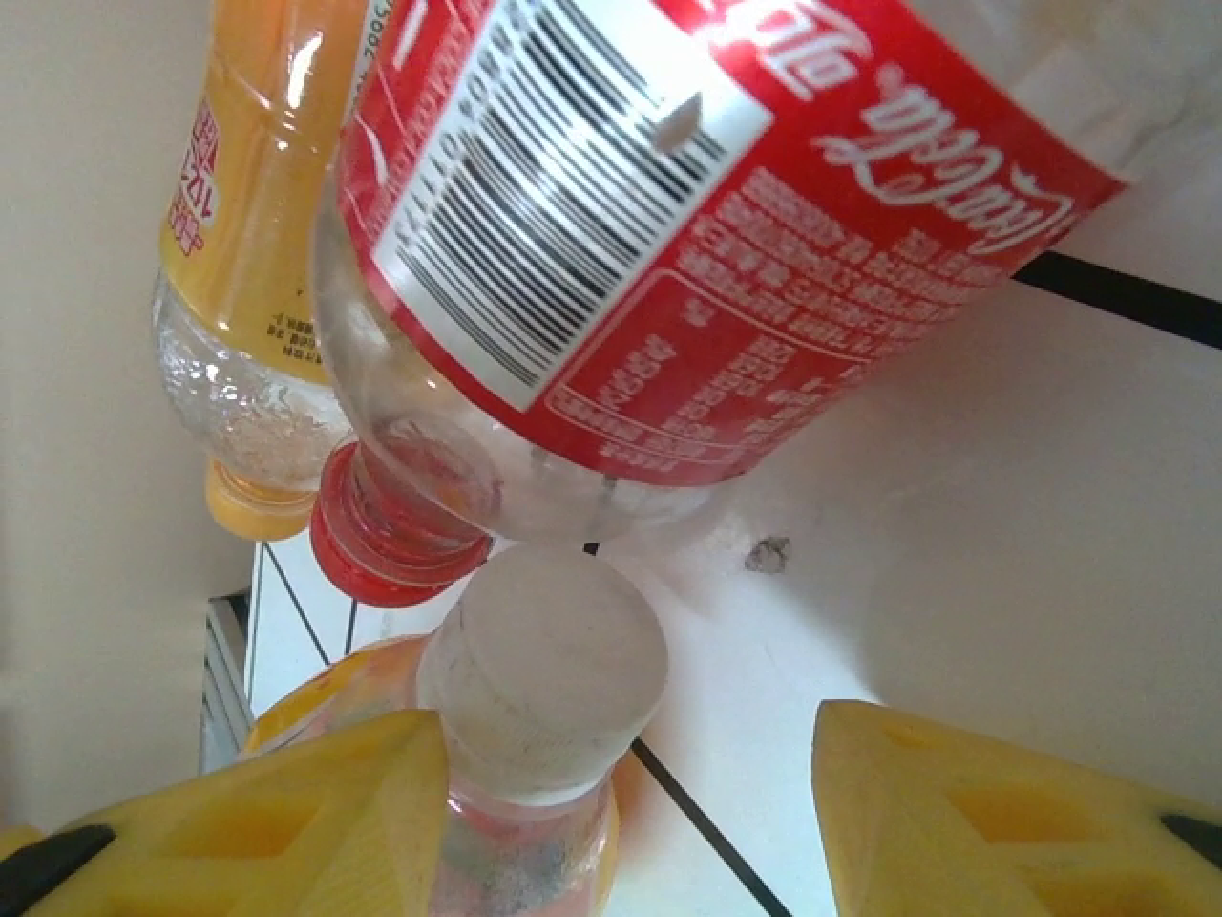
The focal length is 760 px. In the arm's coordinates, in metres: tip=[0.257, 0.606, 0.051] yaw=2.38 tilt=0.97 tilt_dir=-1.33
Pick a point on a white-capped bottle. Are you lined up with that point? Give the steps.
White-capped bottle: at (545, 669)
Going straight down, the gripper lands at: (627, 745)
Offset right in the image ≈ -0.005 m
Offset up in the image ≈ 0.010 m
Image right, in the arm's axes = (cos(yaw), sin(yaw)) = (cos(2.38), sin(2.38)) = (-0.724, 0.690)
Image up, in the arm's axes = (-sin(yaw), cos(yaw)) = (-0.690, -0.724)
Move = offset right · image right + offset up · image up = -0.005 · (-0.724, 0.690) + 0.010 · (-0.690, -0.724) = (-0.003, -0.011) m
Goal = tip + move = (0.257, 0.606) + (-0.003, -0.011) = (0.254, 0.595) m
Distance to move = √((-0.003)² + (-0.011)²) = 0.011 m
Lined up (within 0.02 m)? 0.011 < 0.02, so yes
